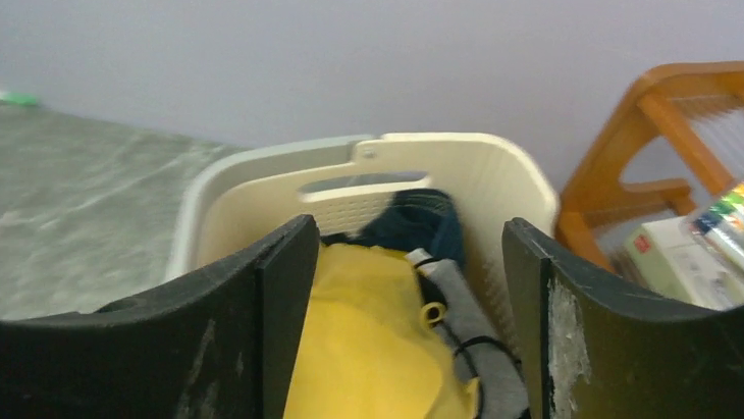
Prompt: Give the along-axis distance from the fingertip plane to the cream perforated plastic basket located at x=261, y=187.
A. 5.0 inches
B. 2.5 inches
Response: A.

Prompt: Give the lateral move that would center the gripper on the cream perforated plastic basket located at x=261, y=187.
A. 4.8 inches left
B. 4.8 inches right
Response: A.

